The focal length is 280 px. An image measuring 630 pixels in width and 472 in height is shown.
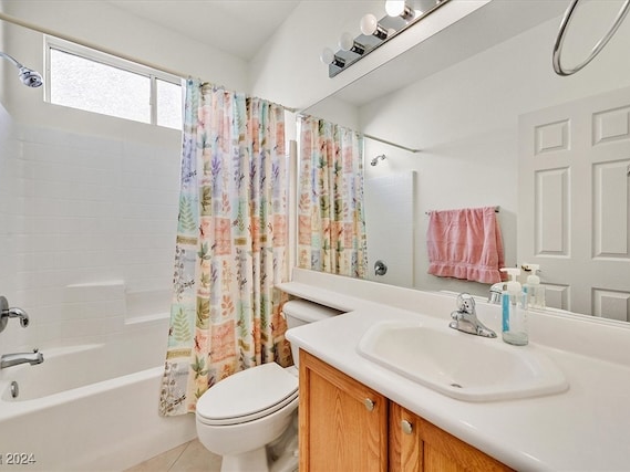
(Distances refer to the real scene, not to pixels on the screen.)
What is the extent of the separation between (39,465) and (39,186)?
1.58m

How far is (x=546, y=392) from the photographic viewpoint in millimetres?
553

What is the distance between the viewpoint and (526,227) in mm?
882

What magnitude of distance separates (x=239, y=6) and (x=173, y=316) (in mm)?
2072

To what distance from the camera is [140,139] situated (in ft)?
7.13

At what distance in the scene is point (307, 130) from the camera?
1.84 meters

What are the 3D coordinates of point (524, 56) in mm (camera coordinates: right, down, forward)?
(702, -599, 891)

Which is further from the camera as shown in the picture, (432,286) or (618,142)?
(432,286)

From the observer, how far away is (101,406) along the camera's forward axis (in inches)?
51.5

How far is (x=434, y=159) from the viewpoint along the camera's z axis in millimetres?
1178

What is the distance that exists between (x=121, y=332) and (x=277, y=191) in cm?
151

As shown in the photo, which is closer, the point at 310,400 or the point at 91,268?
the point at 310,400

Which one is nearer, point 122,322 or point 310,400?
point 310,400

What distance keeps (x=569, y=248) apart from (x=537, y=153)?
32 cm

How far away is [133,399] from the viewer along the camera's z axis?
139 cm

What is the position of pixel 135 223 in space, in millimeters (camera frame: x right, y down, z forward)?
(-1353, -92, 2162)

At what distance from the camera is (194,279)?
1.53m

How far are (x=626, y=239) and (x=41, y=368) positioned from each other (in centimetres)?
277

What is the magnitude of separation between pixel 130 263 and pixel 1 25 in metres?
1.53

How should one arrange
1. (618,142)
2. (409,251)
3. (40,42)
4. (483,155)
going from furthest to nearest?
(40,42), (409,251), (483,155), (618,142)

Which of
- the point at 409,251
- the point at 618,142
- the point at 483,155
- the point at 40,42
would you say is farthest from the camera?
the point at 40,42

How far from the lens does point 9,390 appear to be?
1337 millimetres

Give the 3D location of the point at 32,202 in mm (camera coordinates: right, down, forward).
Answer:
(-1794, -211, 1847)
